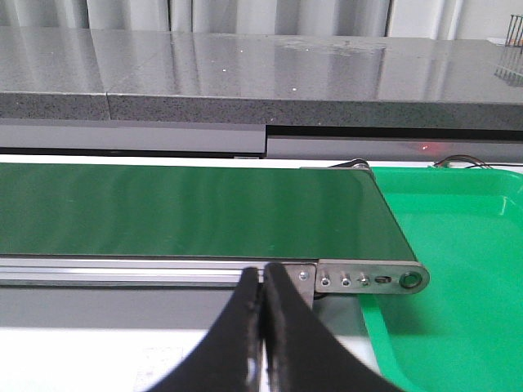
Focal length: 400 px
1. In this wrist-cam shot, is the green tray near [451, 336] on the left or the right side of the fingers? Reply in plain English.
Measured against the claw, the green tray near [451, 336] lies right.
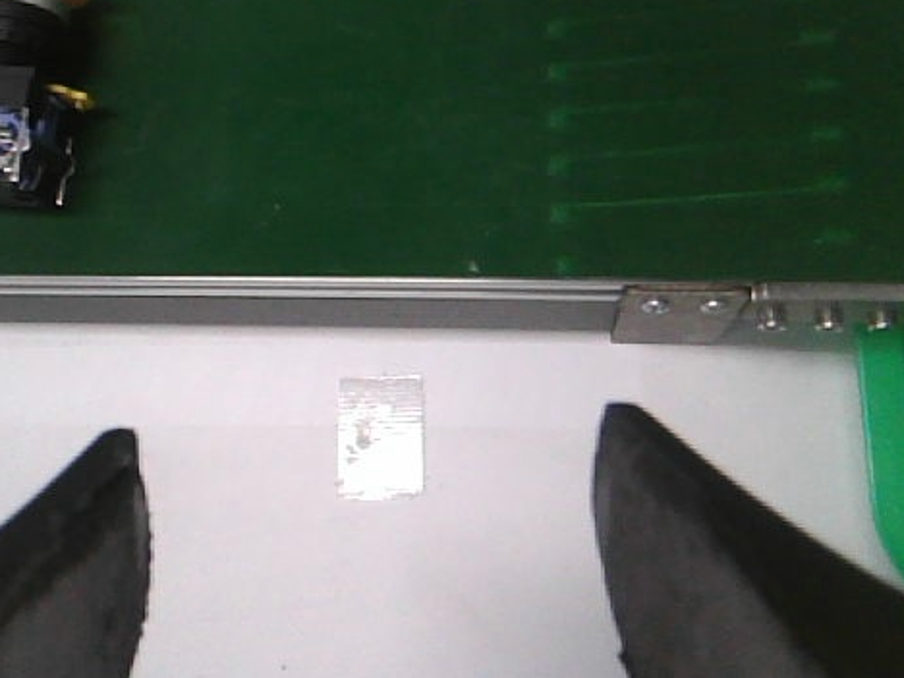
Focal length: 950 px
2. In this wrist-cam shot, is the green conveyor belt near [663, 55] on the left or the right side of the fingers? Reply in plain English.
Measured against the claw, the green conveyor belt near [663, 55] lies right.
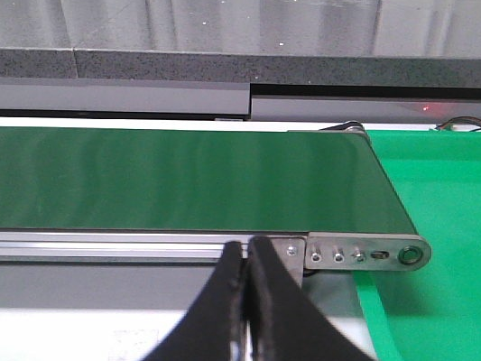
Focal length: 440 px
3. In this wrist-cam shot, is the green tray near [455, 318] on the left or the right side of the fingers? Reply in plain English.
Measured against the claw, the green tray near [455, 318] lies right.
